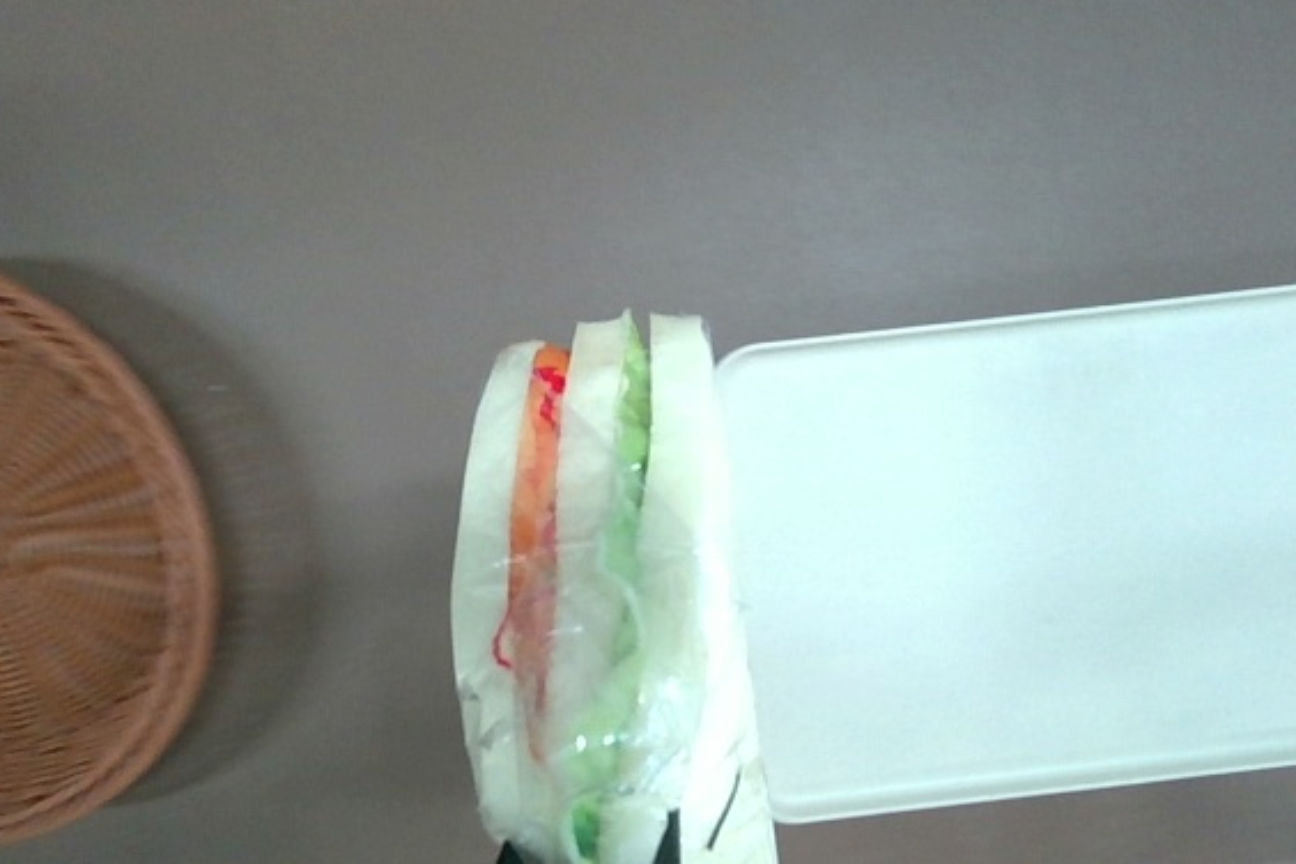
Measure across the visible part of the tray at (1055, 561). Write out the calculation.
Real span ~ 26.7 cm
Edges: (1055, 313), (1108, 786)
Span in pixels = sqrt((1108 - 1055)**2 + (786 - 313)**2) = 476 px
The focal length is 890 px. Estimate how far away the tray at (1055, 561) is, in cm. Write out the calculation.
Distance from the camera = focal length * real span / span in pixels = 890 * 26.7 / 476 = 49.9 cm
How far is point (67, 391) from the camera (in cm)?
45.2
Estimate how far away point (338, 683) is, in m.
0.493
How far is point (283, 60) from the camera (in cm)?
43.6
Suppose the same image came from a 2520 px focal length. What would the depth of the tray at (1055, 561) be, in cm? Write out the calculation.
Distance from the camera = focal length * real span / span in pixels = 2520 * 26.7 / 476 = 141.4 cm
